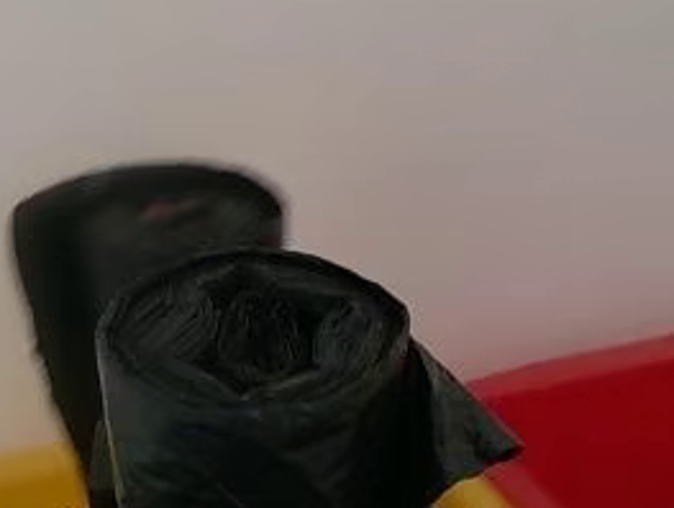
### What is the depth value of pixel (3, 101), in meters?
I'd estimate 0.275 m.

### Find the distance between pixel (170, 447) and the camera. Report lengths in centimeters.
I'd say 12.1 cm.

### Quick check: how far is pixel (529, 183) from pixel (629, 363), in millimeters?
It's about 70 mm.

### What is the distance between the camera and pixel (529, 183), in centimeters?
Maybe 36.5 cm.

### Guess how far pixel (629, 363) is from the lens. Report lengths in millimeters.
I'd estimate 352 mm.

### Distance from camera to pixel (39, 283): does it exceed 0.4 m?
no

